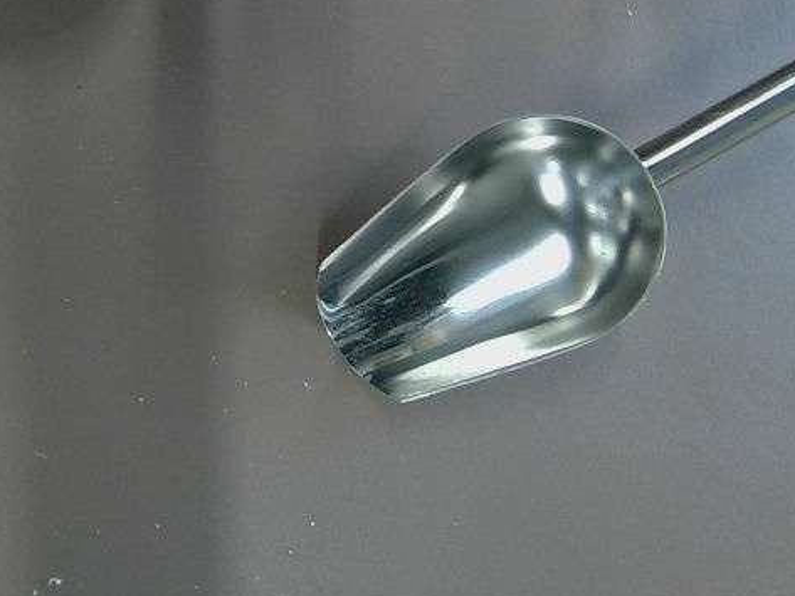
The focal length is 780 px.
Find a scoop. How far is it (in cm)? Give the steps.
Position in the image: (501, 256)
Edges: (565, 116), (632, 311)
Size in the image = sqrt((632 - 565)**2 + (311 - 116)**2) = 206 px
True size ~ 8.5 cm
Distance from the camera = focal length * true size / size in the image = 780 * 8.5 / 206 = 32.2 cm
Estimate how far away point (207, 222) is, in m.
0.353
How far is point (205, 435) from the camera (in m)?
0.351
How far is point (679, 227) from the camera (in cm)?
35.4
